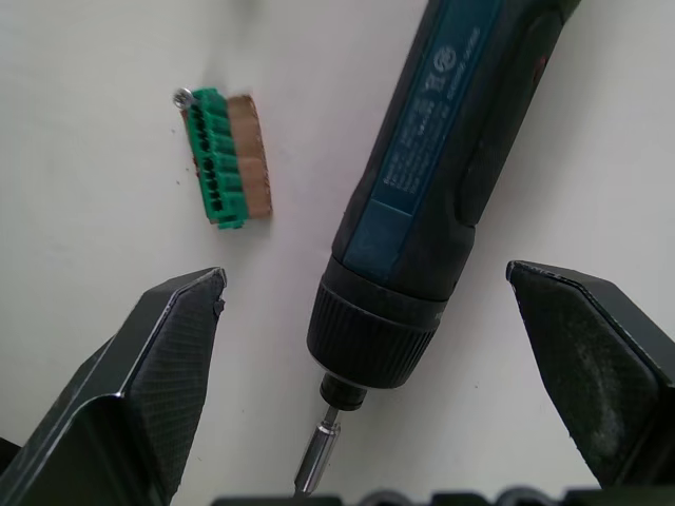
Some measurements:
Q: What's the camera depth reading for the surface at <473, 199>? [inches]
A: 4.1 inches
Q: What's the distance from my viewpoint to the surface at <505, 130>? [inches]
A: 4.0 inches
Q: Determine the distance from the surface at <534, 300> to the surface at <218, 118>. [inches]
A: 4.4 inches
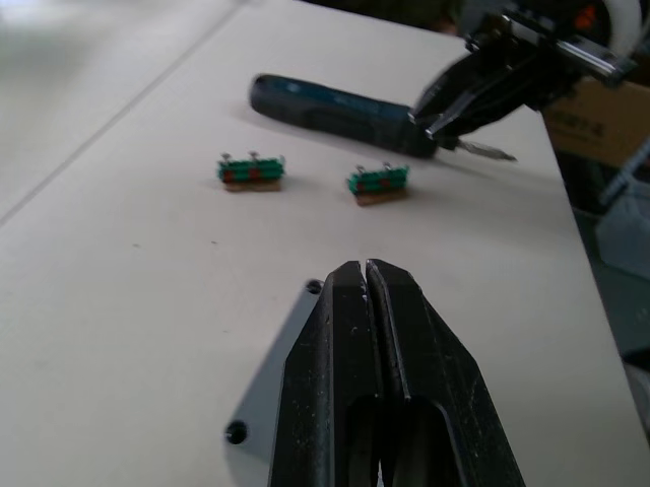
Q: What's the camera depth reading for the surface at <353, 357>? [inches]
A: 2.4 inches
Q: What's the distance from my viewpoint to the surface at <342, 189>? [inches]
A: 12.0 inches
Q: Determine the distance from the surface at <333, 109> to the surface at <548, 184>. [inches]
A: 7.5 inches
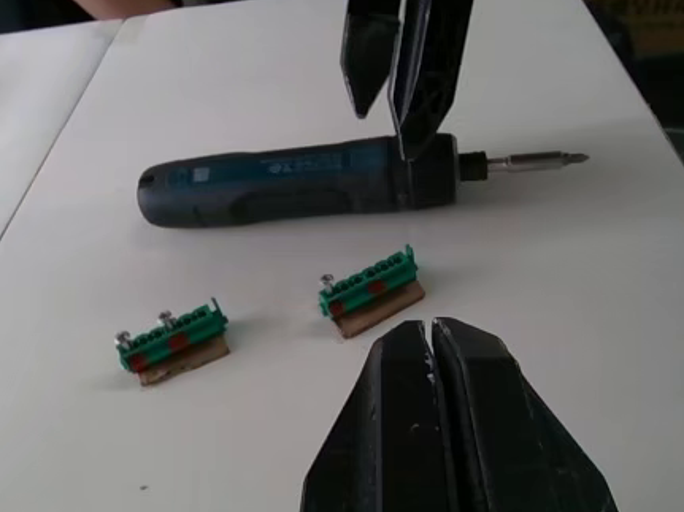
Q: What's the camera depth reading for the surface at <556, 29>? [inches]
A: 17.2 inches
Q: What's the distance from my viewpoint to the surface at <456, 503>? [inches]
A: 2.4 inches
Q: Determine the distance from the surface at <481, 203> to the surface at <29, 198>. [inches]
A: 10.9 inches
